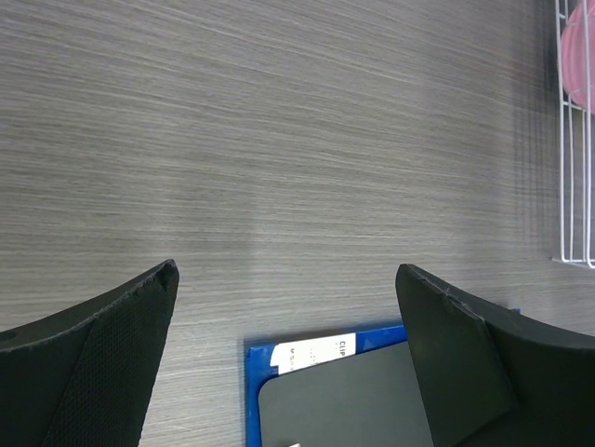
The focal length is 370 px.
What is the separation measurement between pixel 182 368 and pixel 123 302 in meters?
0.186

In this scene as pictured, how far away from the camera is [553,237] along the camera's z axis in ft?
1.508

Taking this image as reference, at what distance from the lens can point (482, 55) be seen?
417mm

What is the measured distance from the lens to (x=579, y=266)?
0.481 meters

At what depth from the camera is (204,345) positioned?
0.271 m

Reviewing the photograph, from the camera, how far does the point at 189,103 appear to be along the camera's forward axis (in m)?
0.274

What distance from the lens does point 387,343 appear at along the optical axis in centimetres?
32.8

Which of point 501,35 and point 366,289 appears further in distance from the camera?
point 501,35

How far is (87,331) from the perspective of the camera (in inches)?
3.28

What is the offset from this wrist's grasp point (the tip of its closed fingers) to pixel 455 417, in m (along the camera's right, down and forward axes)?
(0.046, 0.034, -0.050)

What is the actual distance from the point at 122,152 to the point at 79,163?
0.091ft

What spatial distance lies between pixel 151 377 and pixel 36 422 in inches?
2.22

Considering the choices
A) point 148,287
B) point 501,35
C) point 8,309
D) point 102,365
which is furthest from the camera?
point 501,35

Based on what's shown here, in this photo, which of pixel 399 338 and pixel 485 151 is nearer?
pixel 399 338

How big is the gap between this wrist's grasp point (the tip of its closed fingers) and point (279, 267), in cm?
15.2

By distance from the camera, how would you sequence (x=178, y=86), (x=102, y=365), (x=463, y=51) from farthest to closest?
1. (x=463, y=51)
2. (x=178, y=86)
3. (x=102, y=365)

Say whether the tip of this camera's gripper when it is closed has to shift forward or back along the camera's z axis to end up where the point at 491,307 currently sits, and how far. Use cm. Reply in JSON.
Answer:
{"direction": "back", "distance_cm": 5.2}

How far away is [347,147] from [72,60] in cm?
21.9

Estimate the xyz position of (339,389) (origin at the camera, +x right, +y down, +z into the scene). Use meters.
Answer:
(0.035, 0.138, 0.305)

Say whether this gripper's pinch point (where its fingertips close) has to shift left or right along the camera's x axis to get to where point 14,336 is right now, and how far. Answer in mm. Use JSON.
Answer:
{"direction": "left", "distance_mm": 56}

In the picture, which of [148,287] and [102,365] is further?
[148,287]

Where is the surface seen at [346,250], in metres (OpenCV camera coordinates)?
(0.043, 0.022, 0.328)

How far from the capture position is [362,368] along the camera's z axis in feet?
1.032

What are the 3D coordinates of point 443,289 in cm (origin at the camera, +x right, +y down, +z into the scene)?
(4.5, 2.0, 11.2)

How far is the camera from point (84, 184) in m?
0.242

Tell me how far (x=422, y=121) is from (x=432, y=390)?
1.032ft

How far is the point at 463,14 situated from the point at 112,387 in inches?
18.89
